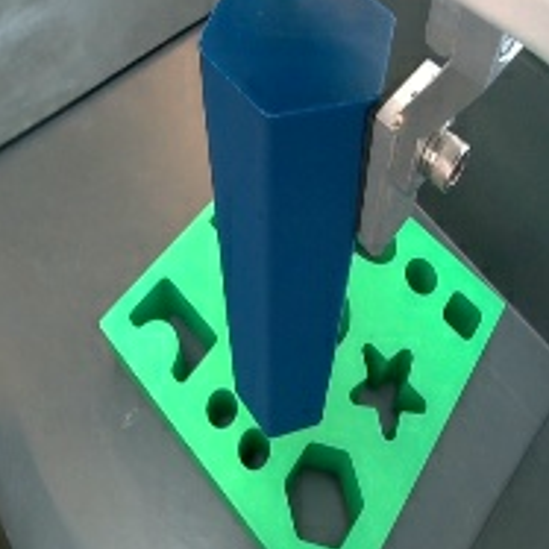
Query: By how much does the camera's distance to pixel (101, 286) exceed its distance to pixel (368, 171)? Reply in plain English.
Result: Pixel (101, 286) is farther by 11.8 inches.
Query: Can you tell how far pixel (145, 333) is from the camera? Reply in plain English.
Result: I'd estimate 13.8 inches.
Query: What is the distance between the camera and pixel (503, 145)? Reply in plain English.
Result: Close to 15.1 inches.
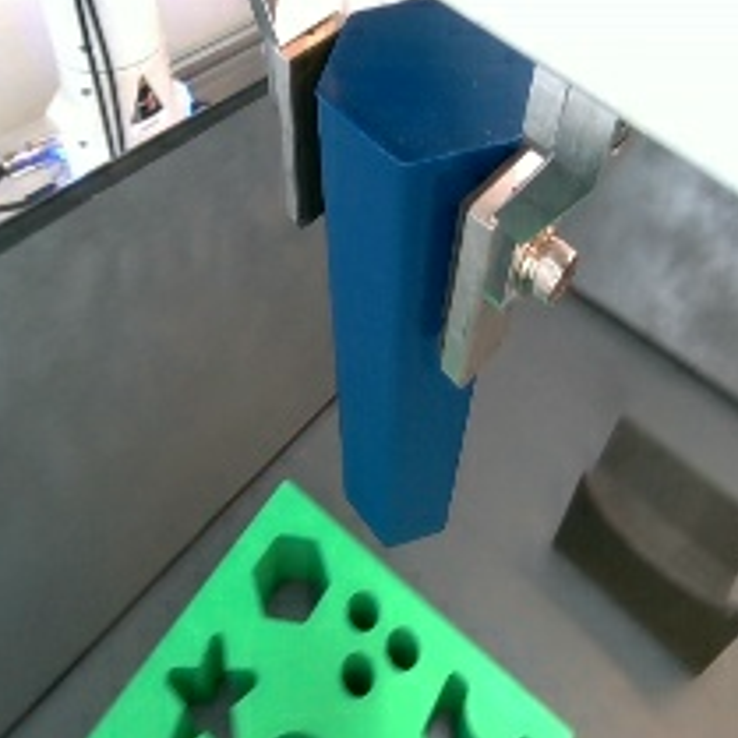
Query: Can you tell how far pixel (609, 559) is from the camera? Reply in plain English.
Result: I'd estimate 16.3 inches.
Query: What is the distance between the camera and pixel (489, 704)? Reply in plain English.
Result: Close to 13.3 inches.
